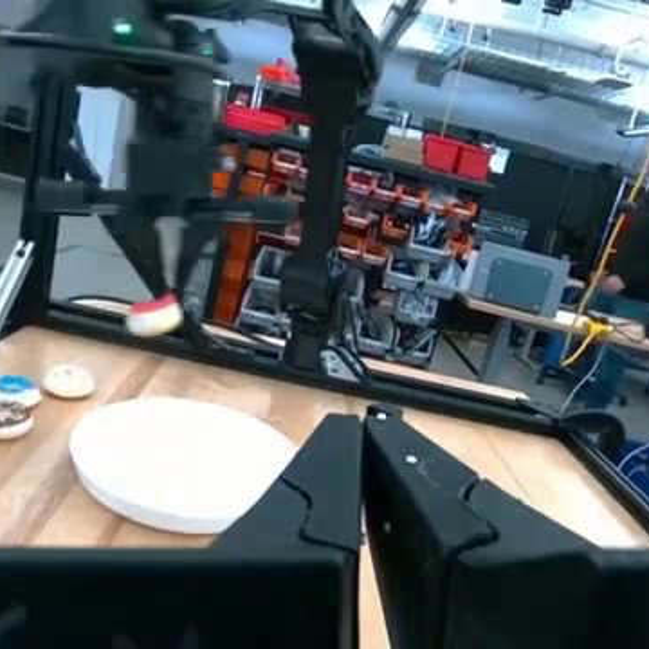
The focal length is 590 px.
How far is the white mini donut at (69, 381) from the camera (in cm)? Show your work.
True span ≈ 4.6 cm
Opposite edges: (44, 381), (92, 381)
Span in the image = 92 - 44 = 48 px
Distance from the camera = focal length · true span / span in the image = 590 · 4.6 / 48 = 56.5 cm
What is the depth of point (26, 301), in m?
0.73
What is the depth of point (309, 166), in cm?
67.5
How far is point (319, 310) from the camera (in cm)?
74.2
